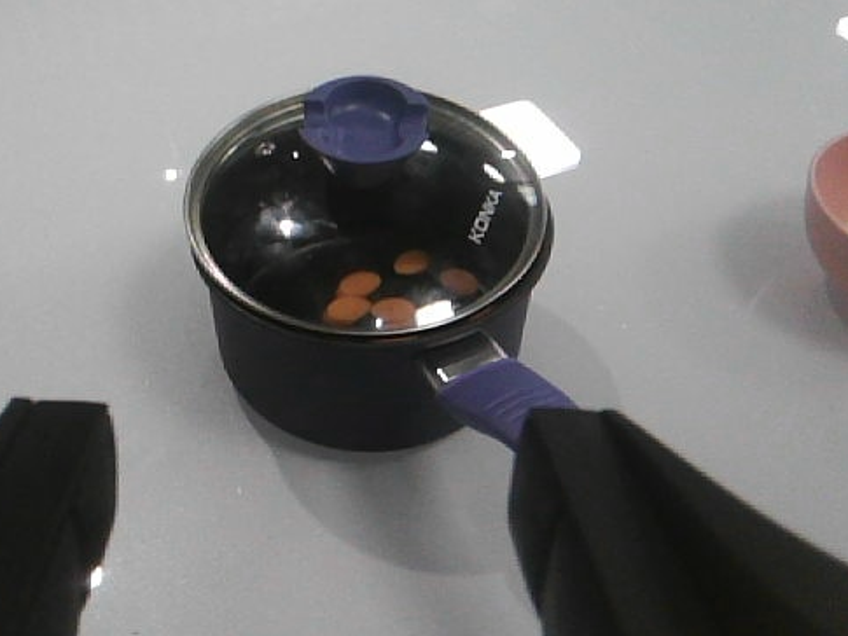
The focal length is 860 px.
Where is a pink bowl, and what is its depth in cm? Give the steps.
Position in the image: (840, 168)
Edges: (837, 138), (837, 313)
Apparent span = 313 - 138 = 175 px
Physical span ≈ 9.6 cm
Distance from the camera = focal length × physical span / apparent span = 860 × 9.6 / 175 = 47.2 cm
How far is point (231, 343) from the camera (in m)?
0.406
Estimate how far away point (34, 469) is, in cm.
9.7
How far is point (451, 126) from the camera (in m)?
0.443
